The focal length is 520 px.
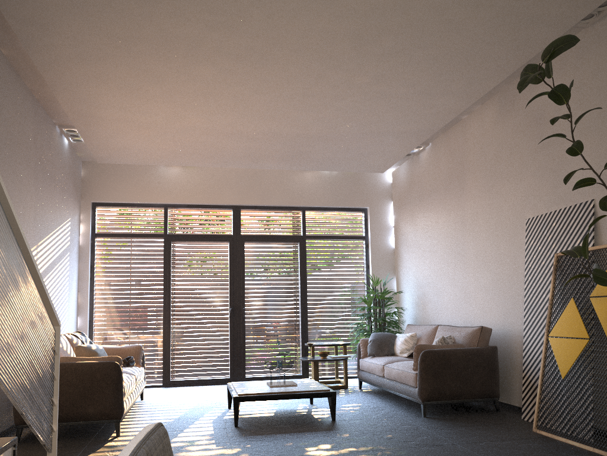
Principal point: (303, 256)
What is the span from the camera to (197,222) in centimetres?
867

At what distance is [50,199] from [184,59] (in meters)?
2.84

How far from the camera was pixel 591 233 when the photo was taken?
4.52 meters

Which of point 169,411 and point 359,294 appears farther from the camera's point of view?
point 359,294

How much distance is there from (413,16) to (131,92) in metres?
2.98

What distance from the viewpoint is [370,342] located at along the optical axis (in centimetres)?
733

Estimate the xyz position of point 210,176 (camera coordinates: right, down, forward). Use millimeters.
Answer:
(-1532, -1315, 8611)

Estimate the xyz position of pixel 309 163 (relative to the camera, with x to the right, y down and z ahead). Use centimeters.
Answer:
(9, -146, 820)

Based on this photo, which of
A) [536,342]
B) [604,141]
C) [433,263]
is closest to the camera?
[604,141]

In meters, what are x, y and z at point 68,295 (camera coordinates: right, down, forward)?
(-3.31, 0.55, 7.38)

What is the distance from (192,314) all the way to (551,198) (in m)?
5.60

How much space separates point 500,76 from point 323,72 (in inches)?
70.4

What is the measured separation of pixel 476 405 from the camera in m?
6.02

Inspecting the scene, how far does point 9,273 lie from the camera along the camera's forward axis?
233 cm

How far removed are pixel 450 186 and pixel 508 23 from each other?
117 inches

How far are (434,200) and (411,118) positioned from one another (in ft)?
5.27

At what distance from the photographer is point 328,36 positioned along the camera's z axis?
4.47 m

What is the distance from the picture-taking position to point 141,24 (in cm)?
422

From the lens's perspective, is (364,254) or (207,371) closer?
(207,371)

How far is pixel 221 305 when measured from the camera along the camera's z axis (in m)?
8.59

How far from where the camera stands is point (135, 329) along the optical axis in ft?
27.2

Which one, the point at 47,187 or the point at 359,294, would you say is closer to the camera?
the point at 47,187

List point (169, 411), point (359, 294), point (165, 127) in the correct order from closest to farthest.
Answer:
point (169, 411) → point (165, 127) → point (359, 294)
